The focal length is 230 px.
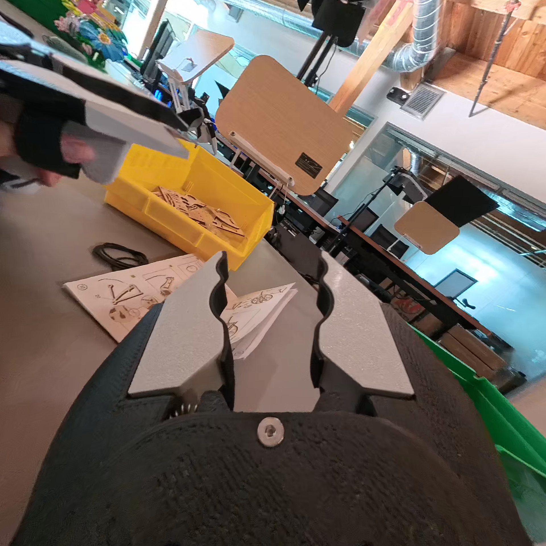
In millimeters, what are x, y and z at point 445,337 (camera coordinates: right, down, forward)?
(2501, 941, 3316)

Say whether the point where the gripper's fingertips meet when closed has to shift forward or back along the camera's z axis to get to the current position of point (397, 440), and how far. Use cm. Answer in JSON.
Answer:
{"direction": "back", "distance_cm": 10.4}

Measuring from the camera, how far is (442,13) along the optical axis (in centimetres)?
206.1

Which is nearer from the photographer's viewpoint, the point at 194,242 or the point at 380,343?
the point at 380,343

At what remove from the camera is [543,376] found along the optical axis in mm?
2789

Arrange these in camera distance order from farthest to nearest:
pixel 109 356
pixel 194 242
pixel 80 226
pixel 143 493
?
1. pixel 194 242
2. pixel 80 226
3. pixel 109 356
4. pixel 143 493

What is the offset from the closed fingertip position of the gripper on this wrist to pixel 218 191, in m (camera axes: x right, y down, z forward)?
(-0.129, -0.178, 0.387)

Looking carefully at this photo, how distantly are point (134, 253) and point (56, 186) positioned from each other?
126 millimetres

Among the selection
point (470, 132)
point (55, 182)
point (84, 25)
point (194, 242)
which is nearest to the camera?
point (55, 182)

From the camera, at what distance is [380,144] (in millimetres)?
3783

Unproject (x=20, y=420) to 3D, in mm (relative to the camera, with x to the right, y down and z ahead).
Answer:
(-125, 73, 114)

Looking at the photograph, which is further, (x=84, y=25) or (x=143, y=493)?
(x=84, y=25)

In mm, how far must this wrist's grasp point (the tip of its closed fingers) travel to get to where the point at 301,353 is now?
208

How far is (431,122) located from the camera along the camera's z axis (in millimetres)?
3317

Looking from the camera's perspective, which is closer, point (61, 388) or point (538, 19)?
point (61, 388)

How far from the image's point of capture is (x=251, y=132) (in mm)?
616

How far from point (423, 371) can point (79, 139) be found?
0.764 ft

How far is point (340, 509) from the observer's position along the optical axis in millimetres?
40

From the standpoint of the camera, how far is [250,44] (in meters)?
4.792

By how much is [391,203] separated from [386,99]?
1.646m

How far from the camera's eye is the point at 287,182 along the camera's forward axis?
2.038ft

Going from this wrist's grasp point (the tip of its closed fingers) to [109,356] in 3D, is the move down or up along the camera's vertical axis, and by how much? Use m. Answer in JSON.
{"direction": "down", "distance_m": 0.040}

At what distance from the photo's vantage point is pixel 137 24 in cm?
468.3

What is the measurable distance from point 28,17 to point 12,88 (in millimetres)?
910

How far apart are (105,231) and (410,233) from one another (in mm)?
1711

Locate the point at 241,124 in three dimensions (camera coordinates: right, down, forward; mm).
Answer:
(-85, -398, 612)

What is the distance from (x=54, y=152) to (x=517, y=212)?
176.69 inches
